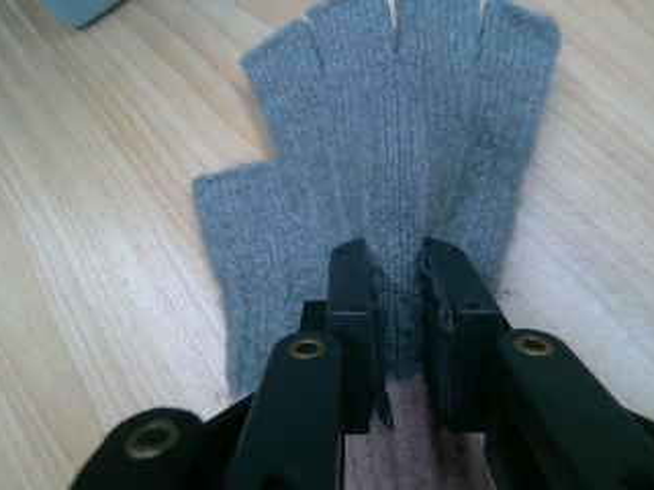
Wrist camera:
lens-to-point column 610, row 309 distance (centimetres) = 11.5
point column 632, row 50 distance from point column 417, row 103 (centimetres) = 8.6
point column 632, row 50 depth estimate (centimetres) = 13.4
